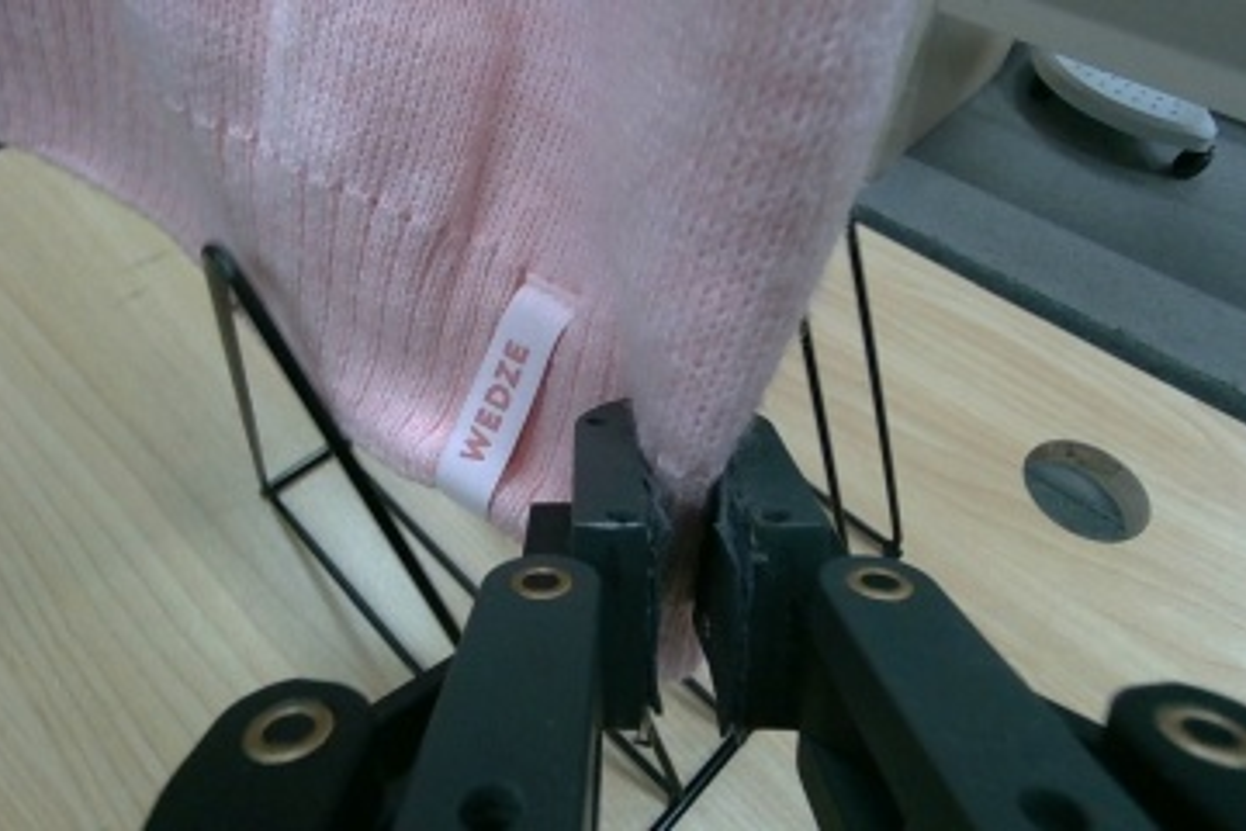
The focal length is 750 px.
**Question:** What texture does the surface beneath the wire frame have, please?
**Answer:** Light wood grain

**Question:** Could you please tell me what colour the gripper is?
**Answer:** The gripper is black.

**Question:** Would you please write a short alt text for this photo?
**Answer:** A robotic gripper holds a piece of knitted fabric above a wooden surface with a thin wire frame on it.

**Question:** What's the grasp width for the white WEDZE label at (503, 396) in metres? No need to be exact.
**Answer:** Around 0.01 m

